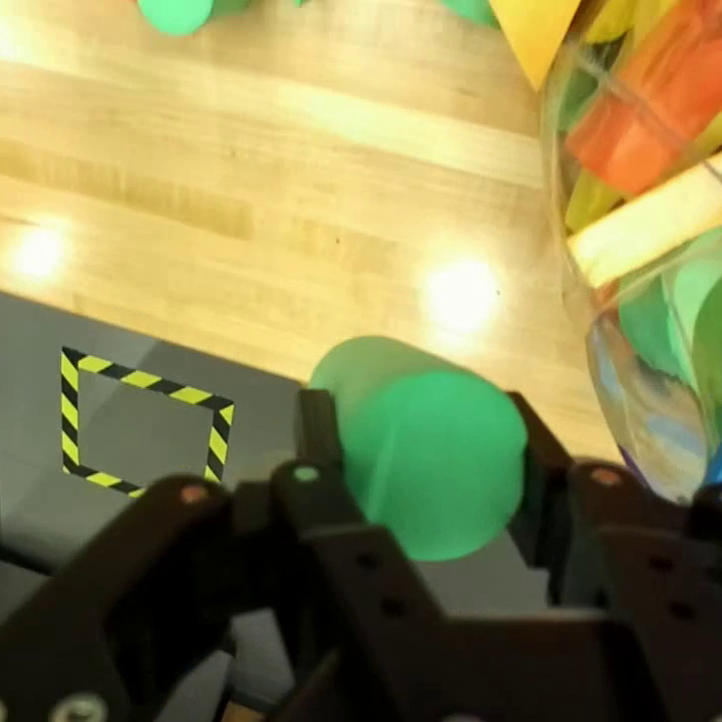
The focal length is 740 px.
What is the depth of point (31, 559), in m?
2.401
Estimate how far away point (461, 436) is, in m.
0.147
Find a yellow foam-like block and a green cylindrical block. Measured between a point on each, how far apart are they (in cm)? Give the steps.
Yellow foam-like block: pixel (688, 204), depth ≈ 26.6 cm
Green cylindrical block: pixel (429, 422), depth ≈ 14.6 cm
Offset in the image plane ≈ 13.6 cm
Depth offset = 26.6 - 14.6 = 12.0 cm
Distance = √(offset in the image plane² + depth offset²) = √(13.6² + 12.0²) = 18.1 cm
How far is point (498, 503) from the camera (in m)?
0.148
